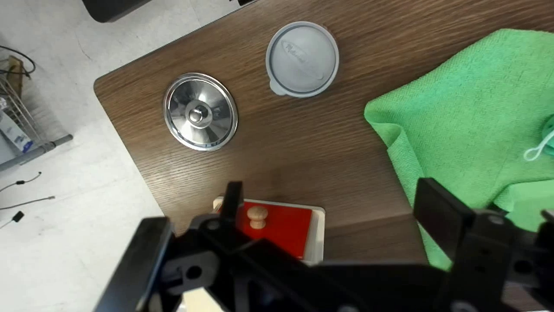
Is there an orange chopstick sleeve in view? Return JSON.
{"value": false}
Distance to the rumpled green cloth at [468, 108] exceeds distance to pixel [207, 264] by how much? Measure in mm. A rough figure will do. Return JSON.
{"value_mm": 210}
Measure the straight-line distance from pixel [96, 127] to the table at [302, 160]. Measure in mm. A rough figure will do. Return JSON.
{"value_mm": 1313}
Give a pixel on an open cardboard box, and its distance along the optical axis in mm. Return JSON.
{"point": null, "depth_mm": null}
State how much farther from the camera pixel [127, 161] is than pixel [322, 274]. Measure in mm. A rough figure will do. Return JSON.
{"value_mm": 1365}
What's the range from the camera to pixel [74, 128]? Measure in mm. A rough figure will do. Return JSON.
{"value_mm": 1434}
